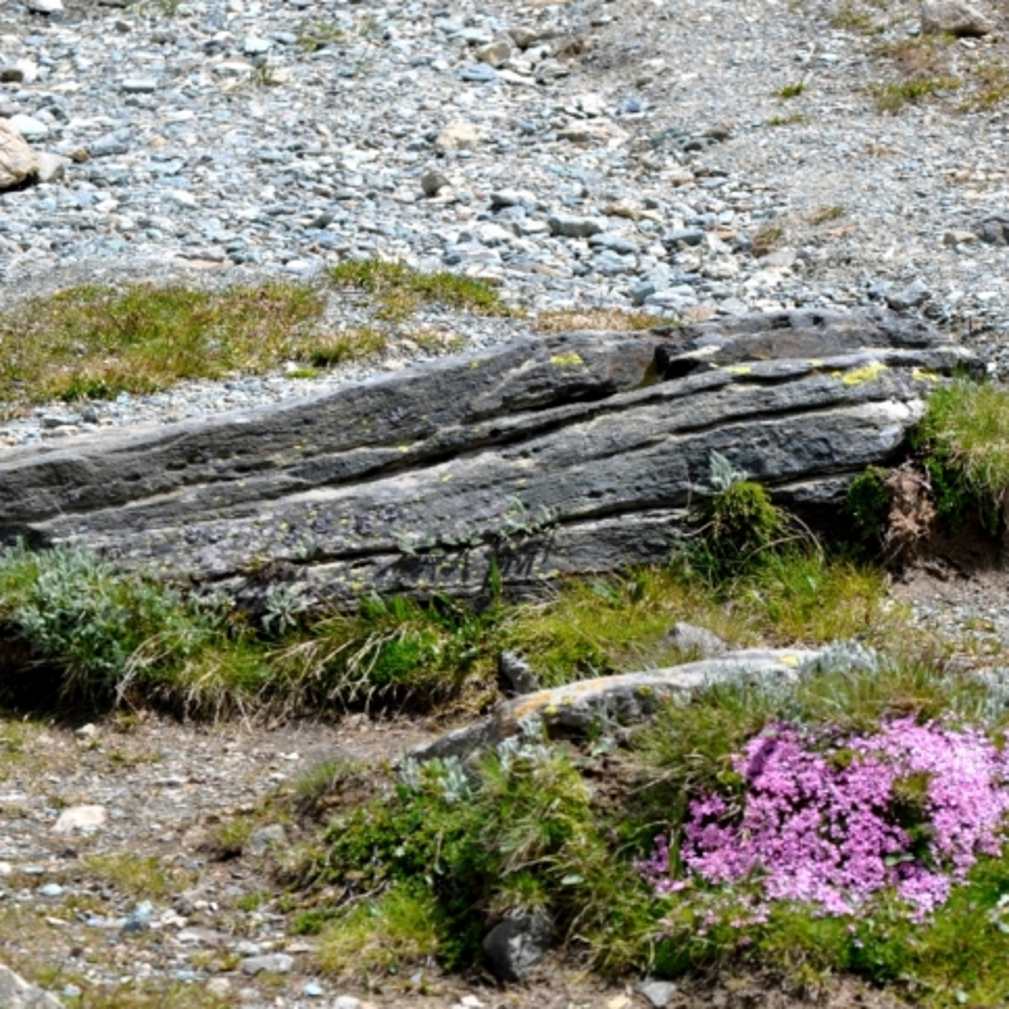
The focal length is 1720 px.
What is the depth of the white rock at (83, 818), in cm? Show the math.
Opposite edges: (55, 820), (106, 819)
True size: about 25.9 cm
Apparent size = sqrt((106 - 55)^2 + (820 - 819)^2) = 51 px
Distance from the camera = focal length * true size / apparent size = 1720 * 25.9 / 51 = 873.5 cm
